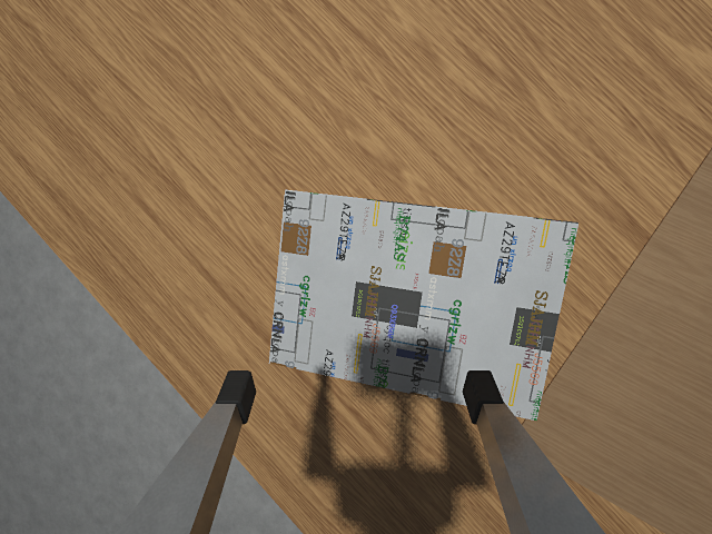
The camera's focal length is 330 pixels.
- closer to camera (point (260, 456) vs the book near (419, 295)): book near (419, 295)
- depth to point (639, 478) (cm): 27
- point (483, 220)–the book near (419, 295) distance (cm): 8
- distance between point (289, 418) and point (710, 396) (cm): 34
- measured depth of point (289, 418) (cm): 33
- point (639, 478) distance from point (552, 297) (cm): 17
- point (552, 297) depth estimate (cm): 26
